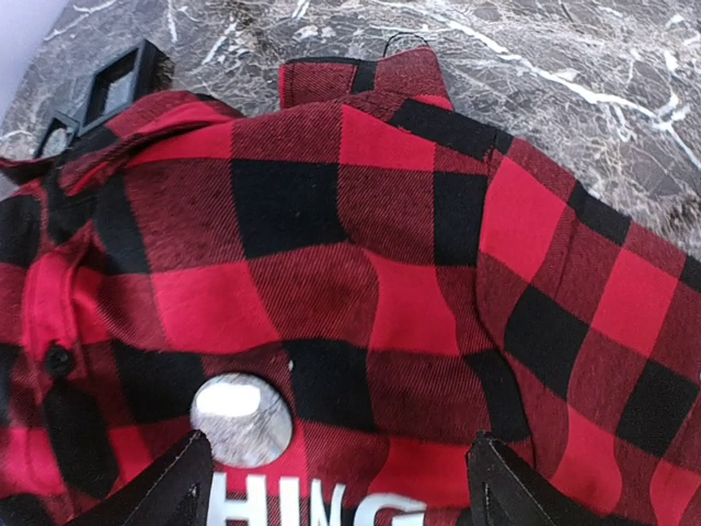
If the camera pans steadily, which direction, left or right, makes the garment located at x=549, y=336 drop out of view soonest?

left

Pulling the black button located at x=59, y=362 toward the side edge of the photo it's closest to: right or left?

left

